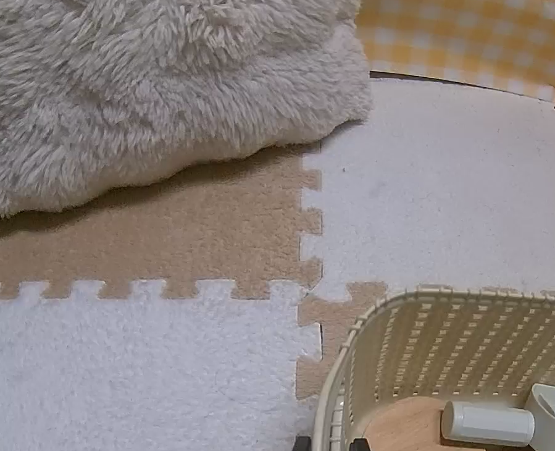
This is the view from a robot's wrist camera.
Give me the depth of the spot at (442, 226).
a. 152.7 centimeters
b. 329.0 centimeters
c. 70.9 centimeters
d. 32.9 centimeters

d. 32.9 centimeters

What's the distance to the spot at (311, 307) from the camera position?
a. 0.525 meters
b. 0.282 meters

b. 0.282 meters

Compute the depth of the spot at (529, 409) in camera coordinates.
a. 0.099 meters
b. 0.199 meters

b. 0.199 meters

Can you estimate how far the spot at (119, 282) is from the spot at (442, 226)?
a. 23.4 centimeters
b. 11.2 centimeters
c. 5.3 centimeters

a. 23.4 centimeters

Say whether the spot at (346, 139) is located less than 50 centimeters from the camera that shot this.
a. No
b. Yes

b. Yes

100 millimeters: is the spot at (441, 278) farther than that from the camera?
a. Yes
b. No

a. Yes

